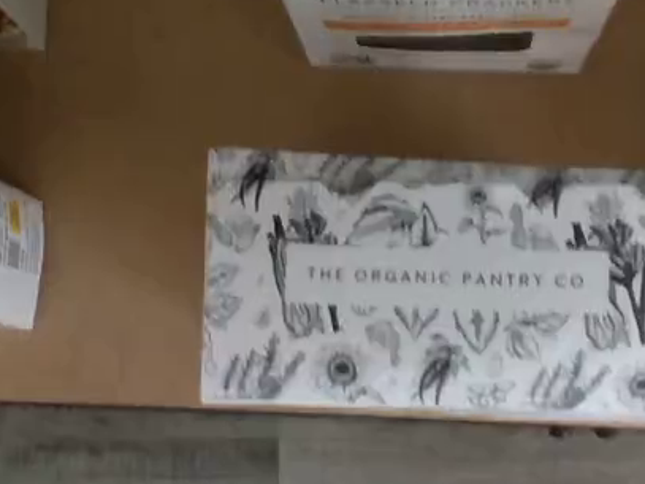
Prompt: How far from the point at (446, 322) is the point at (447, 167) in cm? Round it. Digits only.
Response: 4

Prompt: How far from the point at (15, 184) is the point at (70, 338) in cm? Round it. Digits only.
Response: 7

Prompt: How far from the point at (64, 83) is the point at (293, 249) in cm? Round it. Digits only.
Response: 25

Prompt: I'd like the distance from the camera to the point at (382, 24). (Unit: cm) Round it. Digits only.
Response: 37

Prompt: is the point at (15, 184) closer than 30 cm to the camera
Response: No

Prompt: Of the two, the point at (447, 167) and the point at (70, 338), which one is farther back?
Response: point at (70, 338)

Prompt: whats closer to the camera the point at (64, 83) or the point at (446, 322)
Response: point at (446, 322)

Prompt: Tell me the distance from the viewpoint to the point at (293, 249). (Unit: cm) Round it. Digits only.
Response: 23

